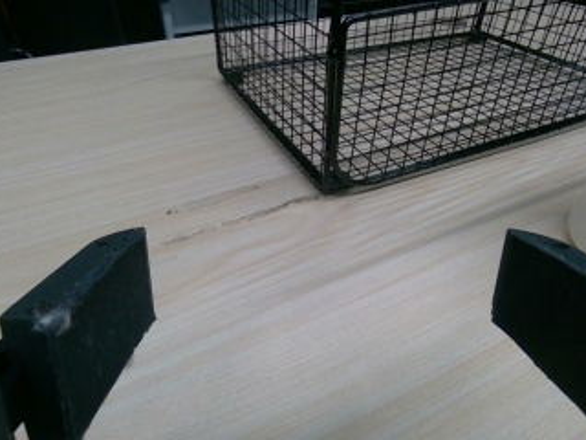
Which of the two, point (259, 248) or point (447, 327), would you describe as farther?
point (259, 248)

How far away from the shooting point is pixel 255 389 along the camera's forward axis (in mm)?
146

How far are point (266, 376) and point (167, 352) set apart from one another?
0.04 m

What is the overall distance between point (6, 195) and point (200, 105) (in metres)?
0.15

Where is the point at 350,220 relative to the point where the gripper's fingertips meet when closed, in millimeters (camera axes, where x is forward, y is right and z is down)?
(105, 24, -7)

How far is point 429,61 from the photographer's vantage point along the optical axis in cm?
41.2

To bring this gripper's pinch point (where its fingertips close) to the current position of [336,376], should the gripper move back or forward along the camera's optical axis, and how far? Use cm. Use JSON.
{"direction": "forward", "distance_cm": 3.7}

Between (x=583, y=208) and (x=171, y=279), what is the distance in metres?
0.20

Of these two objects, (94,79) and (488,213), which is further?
(94,79)

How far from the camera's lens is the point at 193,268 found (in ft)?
0.62

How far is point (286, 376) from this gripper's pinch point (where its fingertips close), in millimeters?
64

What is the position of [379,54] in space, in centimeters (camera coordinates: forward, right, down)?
(42.7, 9.3, -17.8)

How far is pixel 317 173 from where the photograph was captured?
0.24 metres

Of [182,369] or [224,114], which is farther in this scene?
[224,114]

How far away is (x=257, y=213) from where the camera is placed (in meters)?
0.22

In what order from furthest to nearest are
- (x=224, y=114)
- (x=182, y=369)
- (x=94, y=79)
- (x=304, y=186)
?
(x=94, y=79) > (x=224, y=114) > (x=304, y=186) > (x=182, y=369)

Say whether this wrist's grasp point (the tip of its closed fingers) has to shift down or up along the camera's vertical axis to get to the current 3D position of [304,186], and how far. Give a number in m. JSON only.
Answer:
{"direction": "up", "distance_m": 0.028}

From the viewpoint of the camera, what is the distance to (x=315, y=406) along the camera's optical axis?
14.2 centimetres

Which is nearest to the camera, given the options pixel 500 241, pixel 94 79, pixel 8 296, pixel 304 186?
pixel 8 296

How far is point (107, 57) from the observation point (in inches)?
16.08

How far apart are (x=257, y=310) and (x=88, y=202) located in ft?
0.41

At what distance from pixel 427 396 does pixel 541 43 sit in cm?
47.7

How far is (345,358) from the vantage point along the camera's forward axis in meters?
0.16

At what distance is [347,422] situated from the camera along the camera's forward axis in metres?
0.14

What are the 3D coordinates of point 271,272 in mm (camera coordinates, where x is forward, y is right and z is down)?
(189, -10, 25)

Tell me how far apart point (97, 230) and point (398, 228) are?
0.528 ft

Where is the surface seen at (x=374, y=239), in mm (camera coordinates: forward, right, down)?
(208, 42, 10)
